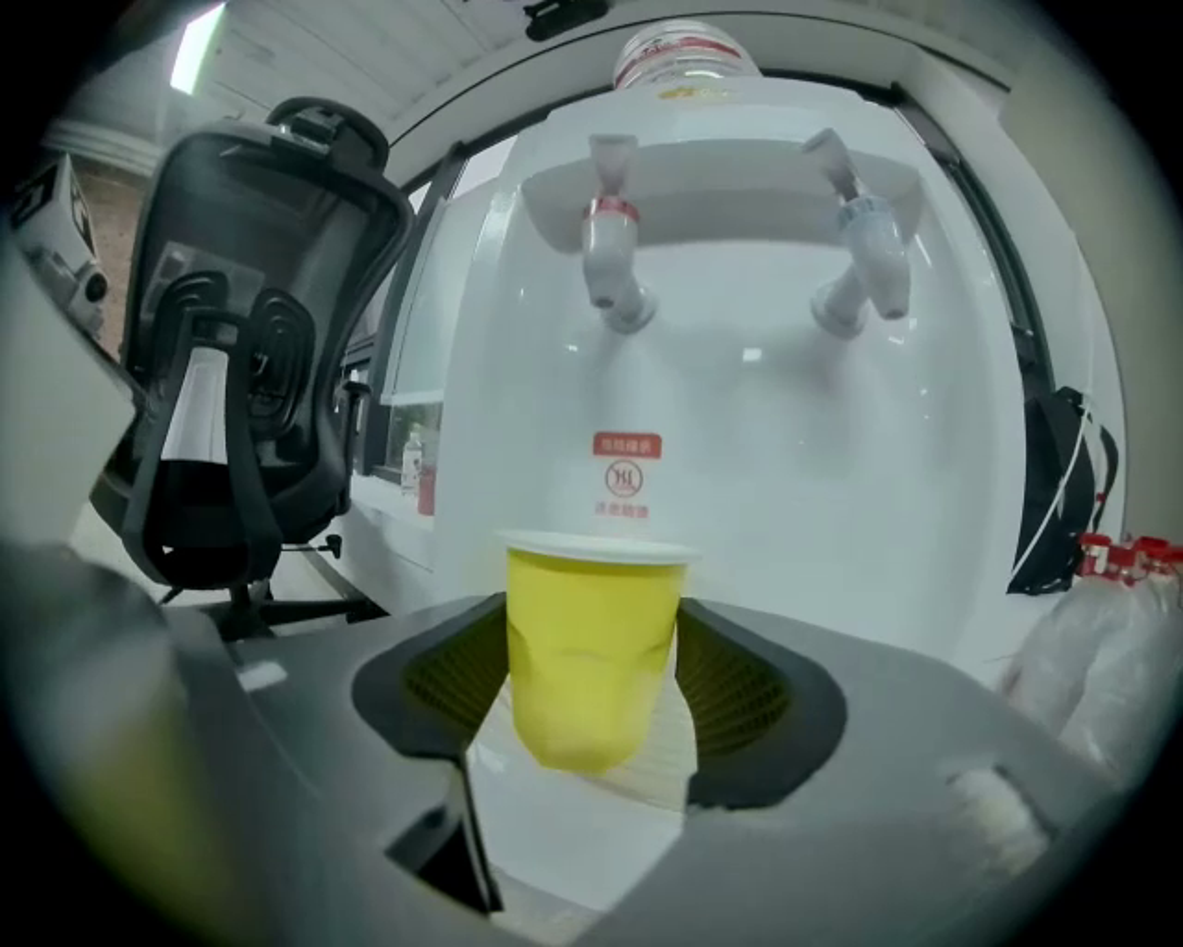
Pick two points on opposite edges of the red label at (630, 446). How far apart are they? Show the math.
True span ~ 3.3 cm
Opposite edges: (594, 446), (660, 446)
Span in the image = 660 - 594 = 66 px
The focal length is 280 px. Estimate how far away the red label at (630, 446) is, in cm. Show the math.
Distance from the camera = focal length * true span / span in the image = 280 * 3.3 / 66 = 14.0 cm
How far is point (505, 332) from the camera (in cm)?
13.2
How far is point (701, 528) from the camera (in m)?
0.122
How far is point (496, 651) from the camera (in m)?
0.099
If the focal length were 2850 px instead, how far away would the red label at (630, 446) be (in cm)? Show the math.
Distance from the camera = focal length * true span / span in the image = 2850 * 3.3 / 66 = 142.5 cm
